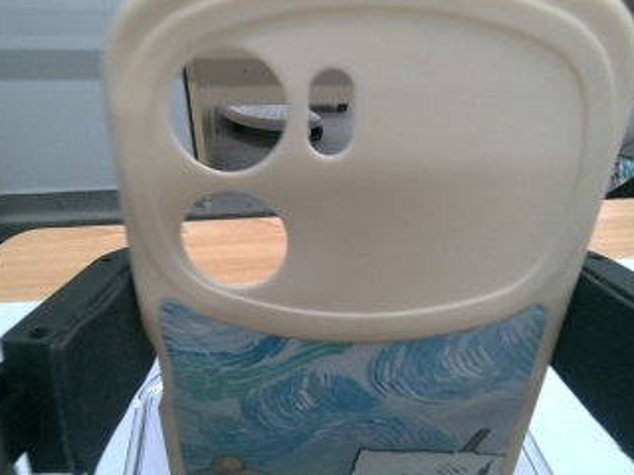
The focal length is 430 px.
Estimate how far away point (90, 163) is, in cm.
124.3
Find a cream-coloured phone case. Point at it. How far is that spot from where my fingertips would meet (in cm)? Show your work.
Where the fingertips would meet: pixel (336, 265), depth: about 11.4 cm
Cream-coloured phone case: pixel (365, 228), depth: about 7.1 cm
Forward = object depth - fingertip depth = 7.1 - 11.4 = -4.3 cm
Right of the fingertips: about 0.1 cm
Down from the fingertips: about -0.9 cm
Straight-line distance = sqrt(forward^2 + right^2 + down^2) = sqrt((-4.3)^2 + 0.1^2 + (-0.9)^2) = 4.4 cm
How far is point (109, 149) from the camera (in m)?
1.23
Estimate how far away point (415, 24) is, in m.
0.06
